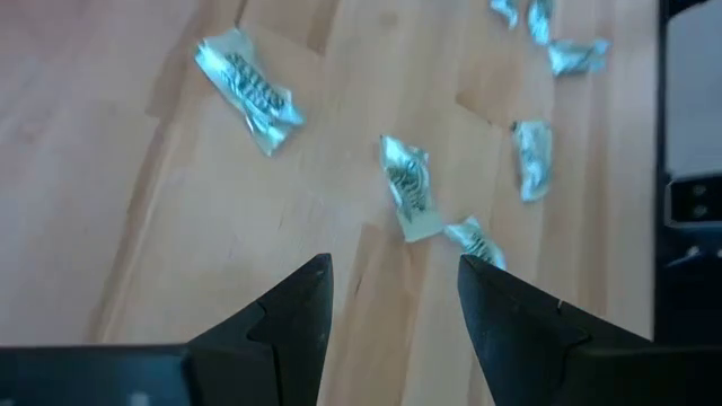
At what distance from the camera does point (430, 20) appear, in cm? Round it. approximately 23 centimeters
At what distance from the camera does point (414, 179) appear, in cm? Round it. approximately 20 centimeters
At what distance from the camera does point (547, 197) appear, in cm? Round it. approximately 26 centimeters
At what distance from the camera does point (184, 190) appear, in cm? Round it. approximately 16 centimeters
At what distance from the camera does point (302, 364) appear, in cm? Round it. approximately 7 centimeters
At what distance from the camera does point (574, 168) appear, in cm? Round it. approximately 28 centimeters
